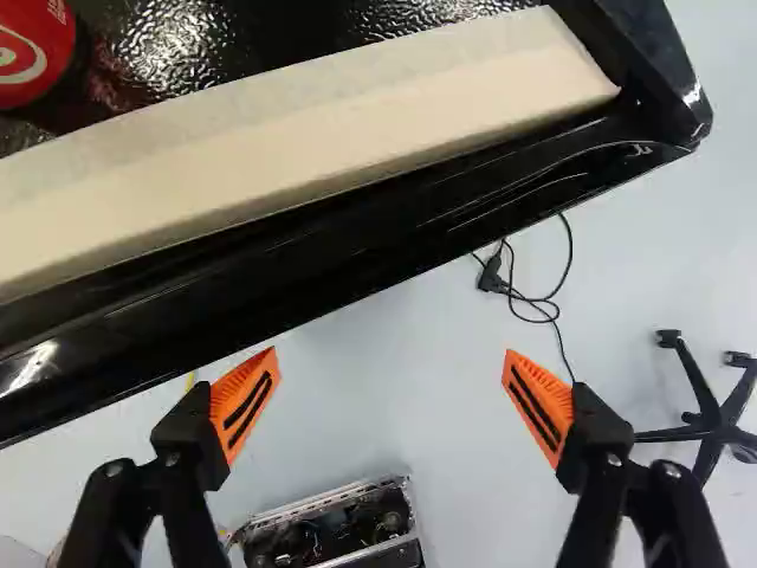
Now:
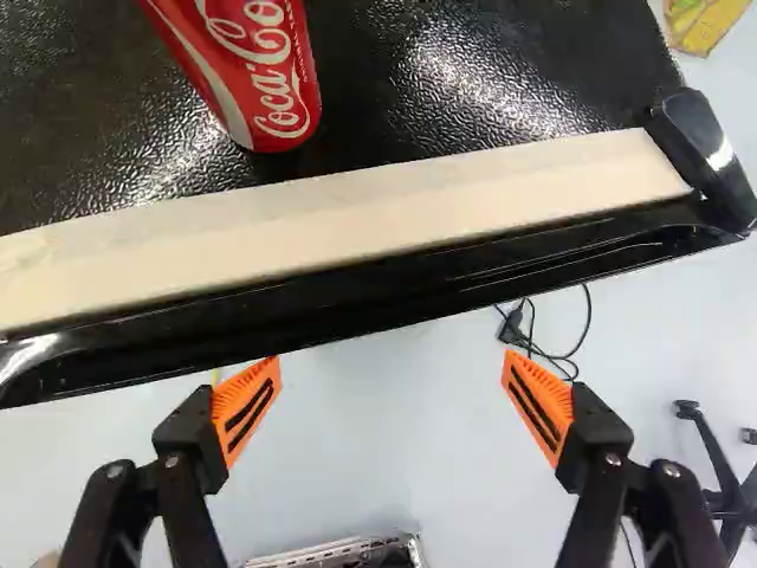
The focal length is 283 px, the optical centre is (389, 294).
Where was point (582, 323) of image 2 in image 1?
[564, 261]
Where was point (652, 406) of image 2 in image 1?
[633, 338]
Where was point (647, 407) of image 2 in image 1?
[628, 340]
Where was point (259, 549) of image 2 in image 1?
[265, 501]
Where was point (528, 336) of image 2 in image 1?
[507, 282]
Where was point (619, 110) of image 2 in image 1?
out of view
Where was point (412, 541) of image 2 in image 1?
[404, 482]
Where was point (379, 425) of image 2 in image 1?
[364, 382]
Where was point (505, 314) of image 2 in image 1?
[483, 261]
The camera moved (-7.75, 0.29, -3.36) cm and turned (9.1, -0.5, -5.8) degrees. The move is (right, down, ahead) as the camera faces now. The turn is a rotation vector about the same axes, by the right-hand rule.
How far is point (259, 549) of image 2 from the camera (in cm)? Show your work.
Match in image 1: (265, 501)
Lens distortion: small
Corrected for the turn = (265, 501) rotated by (-9.1, 0.5, 5.8) degrees = (225, 562)
Shift in x = 225 - 259 = -34 px
Pixels from centre = 225 - 389 = -164 px
Depth = (focal length * move right - pixels from centre * move ahead) / shift = (283 * (-7.75) - (-164) * (-3.36)) / (-34) = (-2193.25 - 551.04) / (-34) = -2744.29 / (-34) = 80.7 cm
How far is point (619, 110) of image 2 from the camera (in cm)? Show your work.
Match in image 1: out of view, so can't triangulate
Depth ~ 18.6 cm
